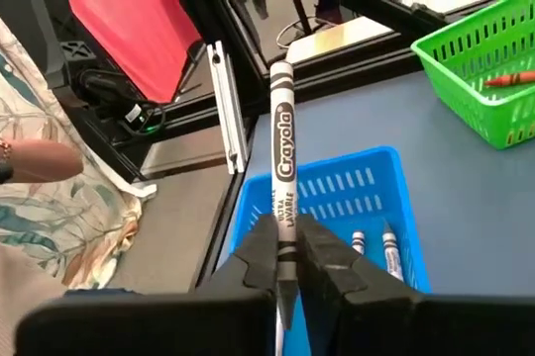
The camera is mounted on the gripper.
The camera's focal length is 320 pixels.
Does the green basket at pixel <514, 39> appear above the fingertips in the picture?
Yes.
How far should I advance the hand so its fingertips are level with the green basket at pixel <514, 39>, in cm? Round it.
20 centimeters forward.
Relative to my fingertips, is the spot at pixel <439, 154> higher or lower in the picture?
The spot at pixel <439, 154> is higher in the picture.
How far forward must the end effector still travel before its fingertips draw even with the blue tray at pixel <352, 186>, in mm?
The blue tray at pixel <352, 186>: 122 millimeters.
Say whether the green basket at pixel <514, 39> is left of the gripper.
no
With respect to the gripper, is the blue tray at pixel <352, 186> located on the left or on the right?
I'm going with right.
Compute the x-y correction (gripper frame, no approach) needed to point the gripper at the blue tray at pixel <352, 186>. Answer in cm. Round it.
Shift 6 centimeters right and 3 centimeters down.
